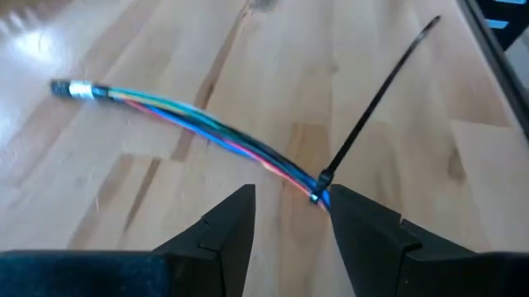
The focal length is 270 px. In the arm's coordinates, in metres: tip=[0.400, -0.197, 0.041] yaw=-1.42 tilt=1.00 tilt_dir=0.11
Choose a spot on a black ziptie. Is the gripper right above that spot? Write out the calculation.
Black ziptie: pixel (363, 115)
Where the gripper would land: (280, 234)
Error right in the picture ≈ 0.063 m
Error up in the picture ≈ 0.088 m
Picture right, in the arm's axes = (cos(yaw), sin(yaw)) = (cos(-1.42), sin(-1.42)) = (0.150, -0.989)
Picture up, in the arm's axes = (-sin(yaw), cos(yaw)) = (0.989, 0.150)
Move = error right * picture right + error up * picture up = 0.063 * (0.150, -0.989) + 0.088 * (0.989, 0.150) = (0.096, -0.049) m
Target = tip + move = (0.400, -0.197) + (0.096, -0.049) = (0.496, -0.246) m
Distance to move = sqrt(0.096^2 + (-0.049)^2) = 0.108 m
Lined up (within 0.02 m)? 0.108 >= 0.02, so no
